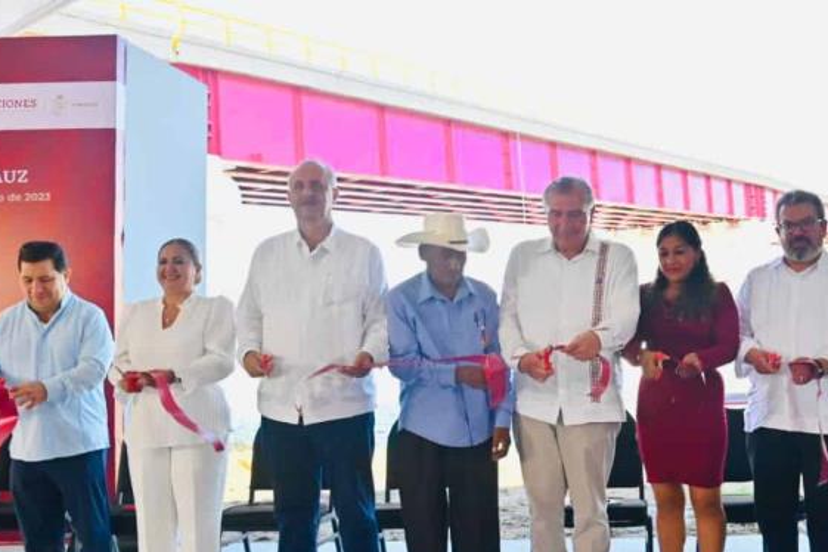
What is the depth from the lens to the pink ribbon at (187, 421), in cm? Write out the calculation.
Edge pixels: (149, 372), (219, 452)
Actual size across the line of sight ≈ 33.1 cm
Size in pixels = √((219 − 149)² + (452 − 372)²) = 106 px
Focal length ≈ 980 px
Depth = focal length × actual size / size in pixels = 980 × 33.1 / 106 = 306.0 cm
